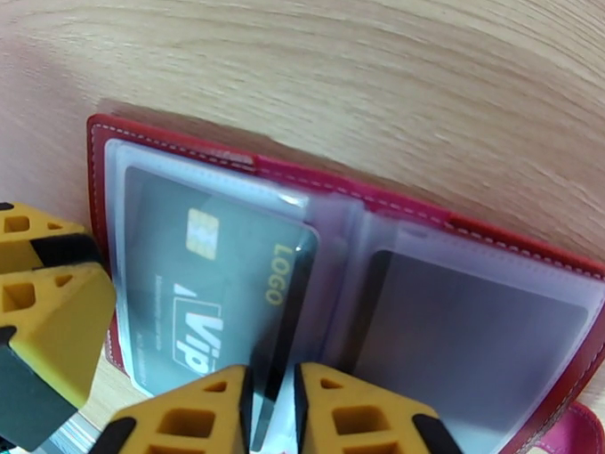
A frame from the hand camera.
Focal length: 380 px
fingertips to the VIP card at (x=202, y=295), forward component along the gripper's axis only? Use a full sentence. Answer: Depth-wise, along the approach, the VIP card at (x=202, y=295) lies in front of the fingers by 0.6 inches.
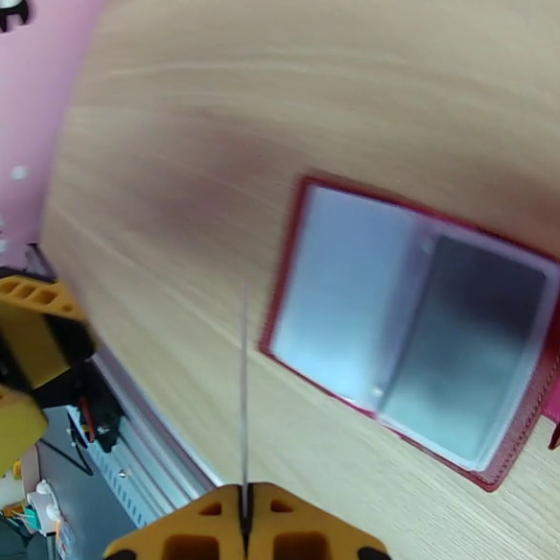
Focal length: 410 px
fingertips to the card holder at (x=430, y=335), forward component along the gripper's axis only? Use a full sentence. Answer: Depth-wise, along the approach, the card holder at (x=430, y=335) lies in front of the fingers by 3.1 inches.
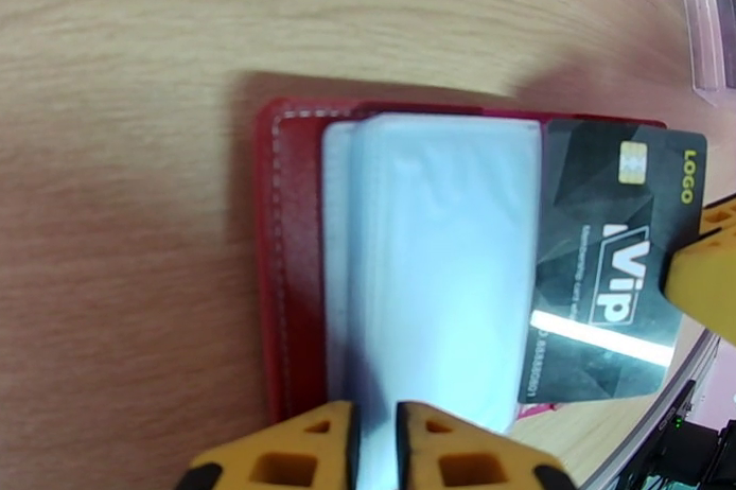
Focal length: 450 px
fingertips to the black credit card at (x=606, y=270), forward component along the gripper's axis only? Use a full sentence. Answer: Depth-wise, along the approach, the black credit card at (x=606, y=270) lies in front of the fingers by 1.3 inches.
